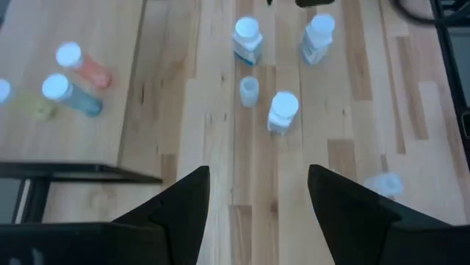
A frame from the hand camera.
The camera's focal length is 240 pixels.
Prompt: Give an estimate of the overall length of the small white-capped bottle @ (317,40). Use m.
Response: Roughly 0.090 meters at its longest.

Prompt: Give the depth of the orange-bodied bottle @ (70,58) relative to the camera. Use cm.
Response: About 24.4 centimeters from the camera.

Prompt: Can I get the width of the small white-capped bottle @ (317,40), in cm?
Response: Roughly 4.9 centimeters.

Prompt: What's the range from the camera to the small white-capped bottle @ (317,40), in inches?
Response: It's roughly 15.7 inches from the lens.

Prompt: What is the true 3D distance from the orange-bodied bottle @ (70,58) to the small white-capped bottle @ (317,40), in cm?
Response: 35.4 centimeters

